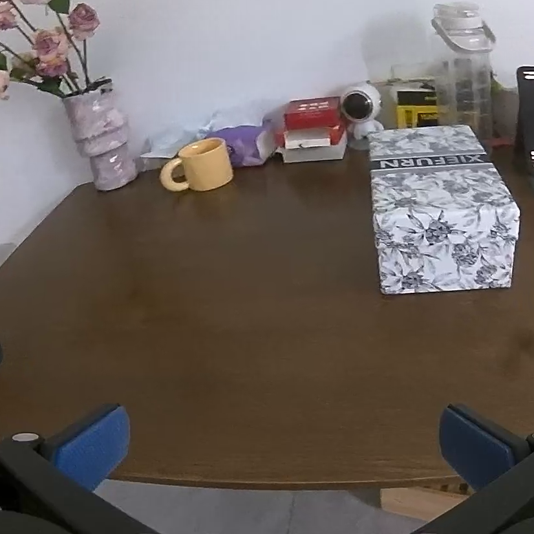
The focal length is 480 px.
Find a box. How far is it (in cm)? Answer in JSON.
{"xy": [447, 219], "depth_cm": 46.5}
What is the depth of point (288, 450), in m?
0.402
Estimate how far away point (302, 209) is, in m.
0.748
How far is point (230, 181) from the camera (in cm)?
89.5
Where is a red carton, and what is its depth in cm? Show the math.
Position in the image: (304, 114)
Edges: (284, 115), (339, 111)
Size in pixels = sqrt((339 - 284)^2 + (115 - 111)^2) = 55 px
Physical size: about 10.4 cm
Distance = focal length * physical size / size in pixels = 480 * 10.4 / 55 = 90.8 cm
